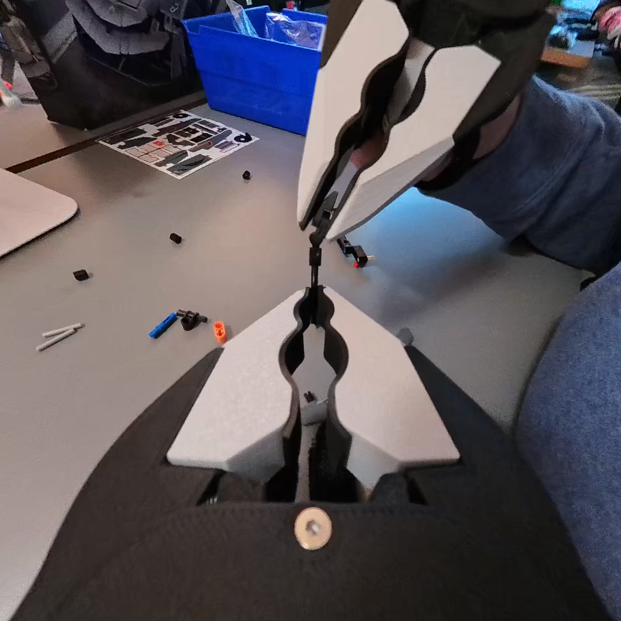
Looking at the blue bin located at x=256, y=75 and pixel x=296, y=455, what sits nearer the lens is pixel x=296, y=455.
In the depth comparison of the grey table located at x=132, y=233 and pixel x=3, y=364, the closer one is pixel x=3, y=364.
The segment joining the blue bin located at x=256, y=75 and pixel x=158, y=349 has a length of 16.0 inches.
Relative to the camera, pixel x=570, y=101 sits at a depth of 8.7 inches.
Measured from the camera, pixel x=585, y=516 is 4.4 inches away.
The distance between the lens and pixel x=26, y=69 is 15.6 inches.
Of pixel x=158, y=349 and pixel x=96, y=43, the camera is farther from pixel x=96, y=43.
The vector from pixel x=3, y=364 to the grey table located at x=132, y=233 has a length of 5.8 inches.
